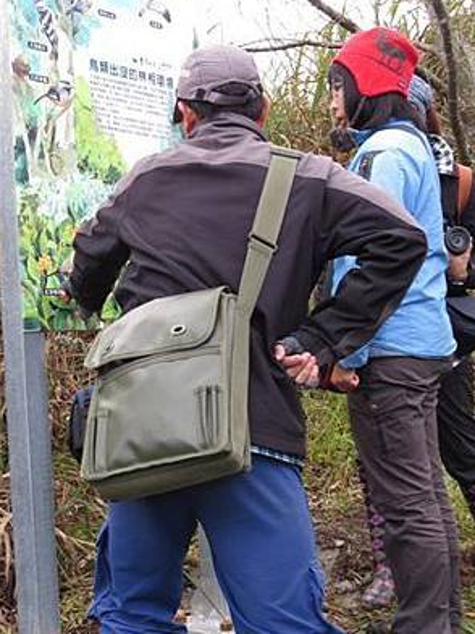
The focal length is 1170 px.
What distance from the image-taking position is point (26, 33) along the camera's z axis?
3.50 m

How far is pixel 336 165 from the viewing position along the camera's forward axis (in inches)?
110

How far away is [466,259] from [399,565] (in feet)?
3.48

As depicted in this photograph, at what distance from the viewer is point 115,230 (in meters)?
2.81

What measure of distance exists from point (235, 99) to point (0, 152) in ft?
3.14

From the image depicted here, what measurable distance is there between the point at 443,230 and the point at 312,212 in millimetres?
1259

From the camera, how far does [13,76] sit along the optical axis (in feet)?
11.3

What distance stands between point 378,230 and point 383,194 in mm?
106

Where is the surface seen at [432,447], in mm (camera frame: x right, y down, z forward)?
(622, 416, 3765)

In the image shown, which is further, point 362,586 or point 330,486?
point 330,486

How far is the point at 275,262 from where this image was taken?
2665 mm

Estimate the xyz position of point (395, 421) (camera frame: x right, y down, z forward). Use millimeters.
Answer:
(477, 316, 3565)

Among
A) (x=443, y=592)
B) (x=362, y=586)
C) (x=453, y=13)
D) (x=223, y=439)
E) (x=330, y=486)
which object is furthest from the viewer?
(x=453, y=13)

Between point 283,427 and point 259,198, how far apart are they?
0.52m

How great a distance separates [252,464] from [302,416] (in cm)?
25

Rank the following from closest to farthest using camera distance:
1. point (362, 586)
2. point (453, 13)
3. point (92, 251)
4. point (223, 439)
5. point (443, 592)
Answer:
1. point (223, 439)
2. point (92, 251)
3. point (443, 592)
4. point (362, 586)
5. point (453, 13)

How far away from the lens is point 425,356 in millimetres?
3606

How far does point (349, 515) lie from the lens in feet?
17.8

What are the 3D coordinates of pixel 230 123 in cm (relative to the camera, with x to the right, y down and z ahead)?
(-2, -46, 281)

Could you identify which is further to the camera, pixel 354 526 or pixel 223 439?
pixel 354 526

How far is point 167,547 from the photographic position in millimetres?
2710

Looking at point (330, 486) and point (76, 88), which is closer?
point (76, 88)

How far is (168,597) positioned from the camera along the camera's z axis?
277cm
